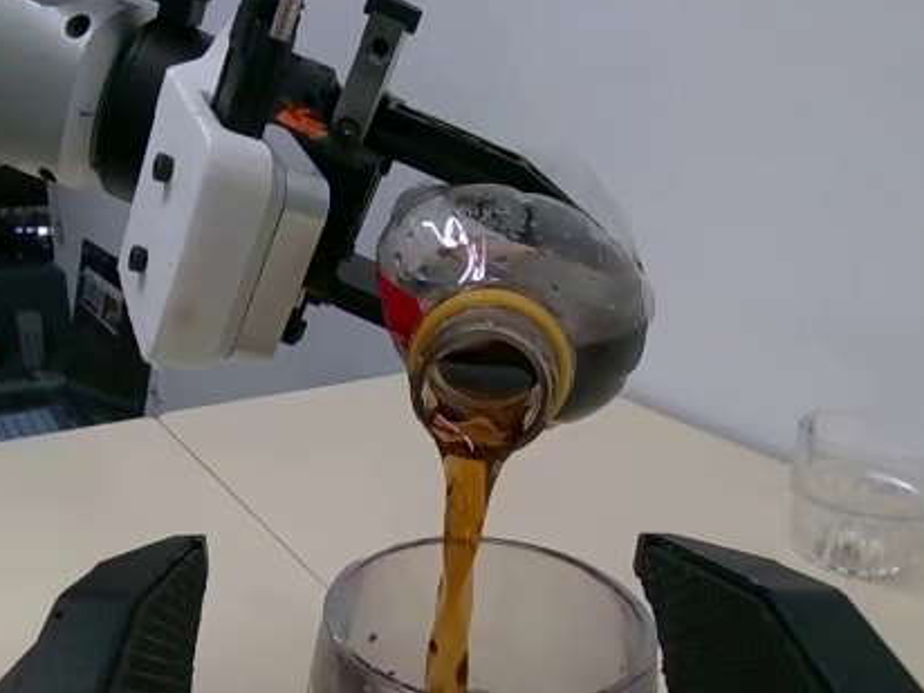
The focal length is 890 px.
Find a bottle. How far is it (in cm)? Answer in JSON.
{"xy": [512, 299], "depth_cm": 15.8}
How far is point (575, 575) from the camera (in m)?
0.204
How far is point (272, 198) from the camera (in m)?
0.163
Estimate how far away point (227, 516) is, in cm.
57.2
